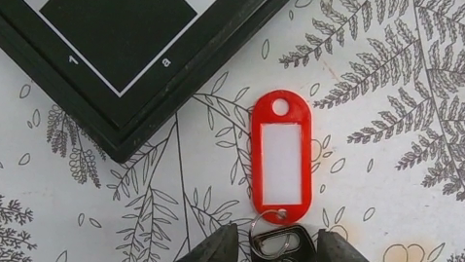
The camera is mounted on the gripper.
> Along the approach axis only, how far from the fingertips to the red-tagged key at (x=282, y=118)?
About 4 centimeters along the axis.
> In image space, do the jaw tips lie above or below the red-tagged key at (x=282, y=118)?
The jaw tips appear below the red-tagged key at (x=282, y=118) in the image.
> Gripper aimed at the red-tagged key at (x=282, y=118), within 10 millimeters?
No.
